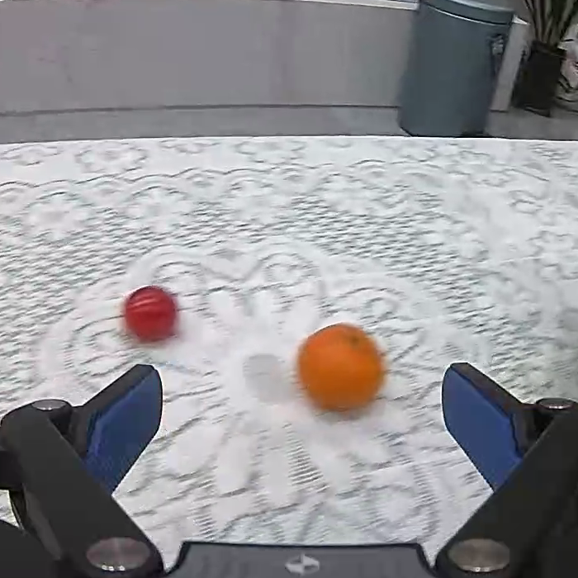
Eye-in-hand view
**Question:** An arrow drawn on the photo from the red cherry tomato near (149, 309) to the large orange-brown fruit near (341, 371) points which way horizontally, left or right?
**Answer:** right

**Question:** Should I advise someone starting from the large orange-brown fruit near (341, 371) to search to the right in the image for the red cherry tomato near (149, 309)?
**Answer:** no

